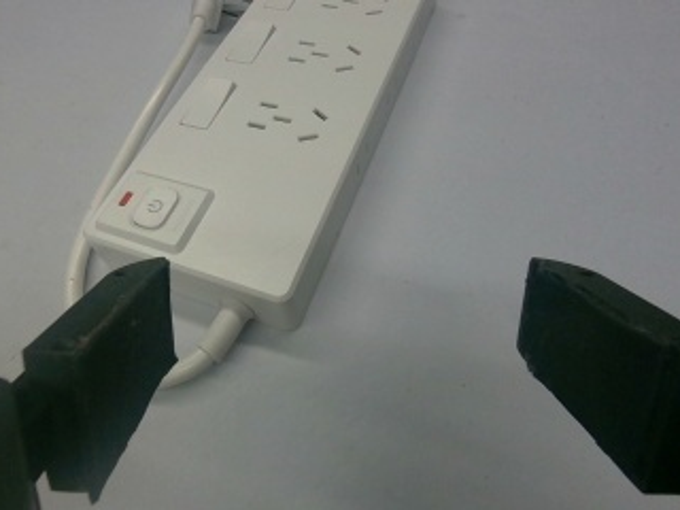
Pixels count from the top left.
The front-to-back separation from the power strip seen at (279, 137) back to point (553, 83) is 4.7 cm.
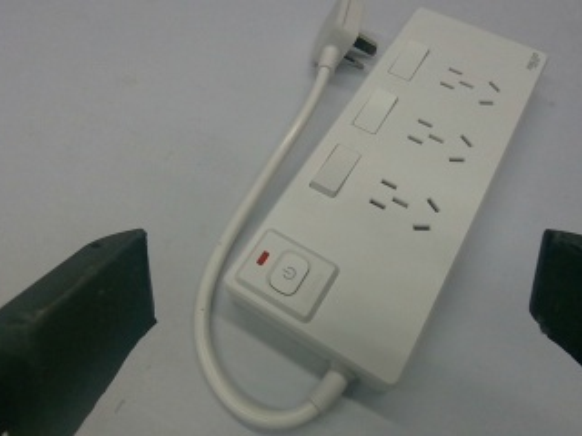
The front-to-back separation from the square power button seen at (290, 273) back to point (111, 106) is 7.9 cm.
